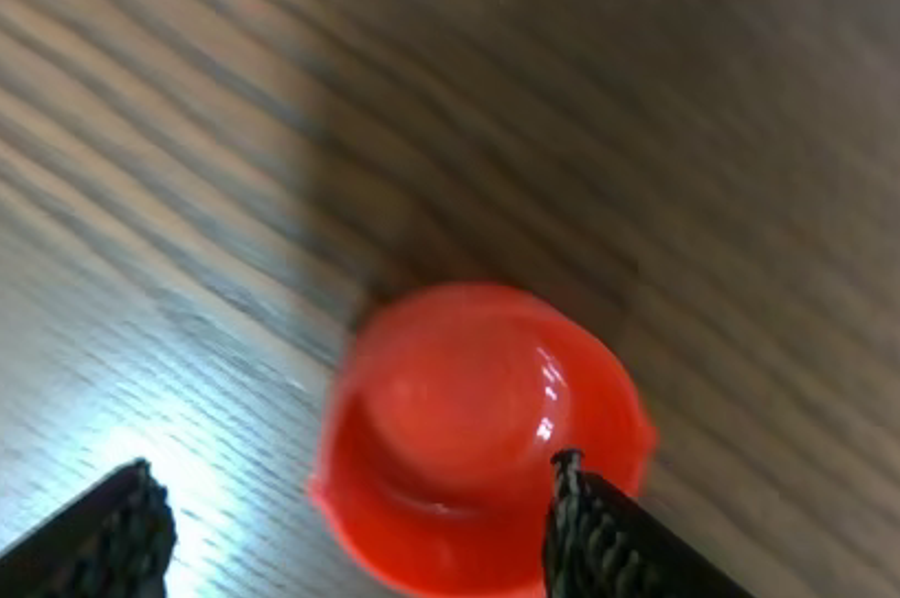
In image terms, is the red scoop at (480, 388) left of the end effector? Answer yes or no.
no
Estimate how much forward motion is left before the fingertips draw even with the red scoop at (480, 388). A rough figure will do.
2 in
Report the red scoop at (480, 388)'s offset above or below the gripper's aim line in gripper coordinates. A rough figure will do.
down by 1 in
